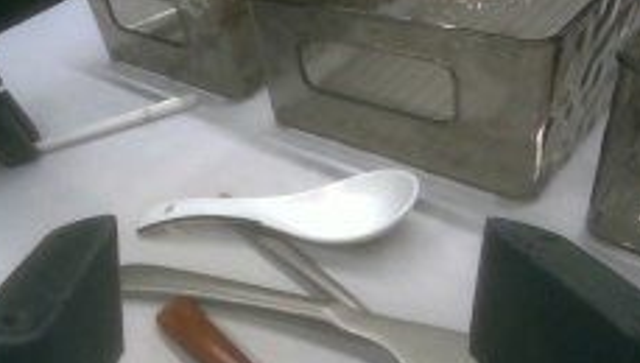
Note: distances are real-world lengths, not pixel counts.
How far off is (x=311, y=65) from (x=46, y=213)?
0.532 ft

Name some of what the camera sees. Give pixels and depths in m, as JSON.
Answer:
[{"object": "chopstick", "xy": [118, 121], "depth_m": 0.371}, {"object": "white spoon", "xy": [308, 213], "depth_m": 0.270}, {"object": "metal fork", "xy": [406, 347], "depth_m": 0.212}]

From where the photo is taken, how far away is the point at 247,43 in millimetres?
357

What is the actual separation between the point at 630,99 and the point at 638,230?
2.08 inches

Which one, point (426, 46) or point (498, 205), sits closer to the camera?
point (426, 46)

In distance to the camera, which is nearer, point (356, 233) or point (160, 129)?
point (356, 233)

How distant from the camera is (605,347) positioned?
7.8 centimetres

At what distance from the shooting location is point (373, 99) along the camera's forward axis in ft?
1.000

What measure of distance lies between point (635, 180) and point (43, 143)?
31.6 centimetres

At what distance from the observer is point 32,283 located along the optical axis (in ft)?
0.239

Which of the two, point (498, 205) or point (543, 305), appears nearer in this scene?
point (543, 305)

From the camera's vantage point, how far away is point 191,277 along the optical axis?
0.254 metres

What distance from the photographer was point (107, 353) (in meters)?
0.087

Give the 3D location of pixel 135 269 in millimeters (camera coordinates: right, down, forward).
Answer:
(-84, 40, 266)

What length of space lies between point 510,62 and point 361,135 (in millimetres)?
91

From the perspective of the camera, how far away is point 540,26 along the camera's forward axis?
1.276 feet

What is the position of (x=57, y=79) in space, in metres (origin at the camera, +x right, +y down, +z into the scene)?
(-0.198, -0.077, 0.442)

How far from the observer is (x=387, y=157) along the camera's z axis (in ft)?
1.007
